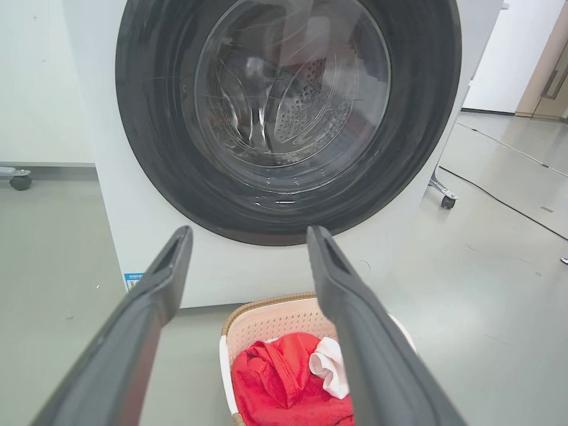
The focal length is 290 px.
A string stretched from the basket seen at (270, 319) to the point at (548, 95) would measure 4521 mm.
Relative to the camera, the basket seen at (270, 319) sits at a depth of 529 mm.
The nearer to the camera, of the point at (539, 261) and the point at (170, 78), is the point at (170, 78).
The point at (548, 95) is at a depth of 3543 mm.
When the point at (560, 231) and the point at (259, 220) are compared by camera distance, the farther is the point at (560, 231).
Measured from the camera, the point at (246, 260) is 560 mm away.
